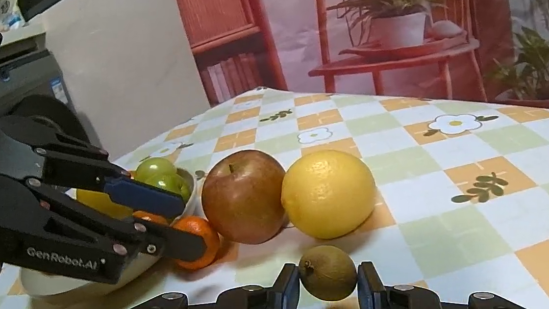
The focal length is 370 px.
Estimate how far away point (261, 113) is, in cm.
54.2
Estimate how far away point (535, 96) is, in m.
0.943
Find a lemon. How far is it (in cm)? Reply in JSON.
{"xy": [327, 187], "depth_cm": 21.3}
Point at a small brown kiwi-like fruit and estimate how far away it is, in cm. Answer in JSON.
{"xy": [327, 271], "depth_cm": 14.5}
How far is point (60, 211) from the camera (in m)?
0.144
